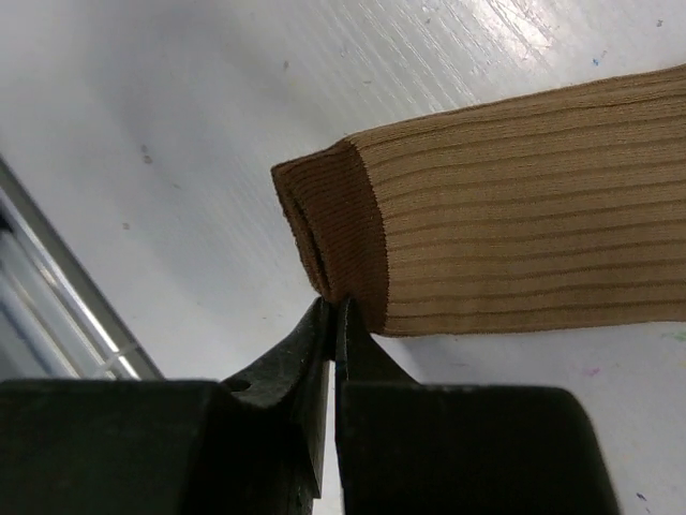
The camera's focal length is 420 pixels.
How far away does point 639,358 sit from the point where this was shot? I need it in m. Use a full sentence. Point 639,358 sits 0.141 m from the camera.
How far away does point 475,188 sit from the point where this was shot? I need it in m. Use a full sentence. Point 475,188 sits 0.139 m from the camera.
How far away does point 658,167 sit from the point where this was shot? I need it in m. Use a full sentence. Point 658,167 sits 0.123 m from the camera.
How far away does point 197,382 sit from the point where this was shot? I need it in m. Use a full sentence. Point 197,382 sits 0.034 m from the camera.
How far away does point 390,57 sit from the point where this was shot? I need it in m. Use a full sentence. Point 390,57 sits 0.146 m from the camera.
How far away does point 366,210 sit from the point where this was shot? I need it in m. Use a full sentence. Point 366,210 sits 0.146 m from the camera.
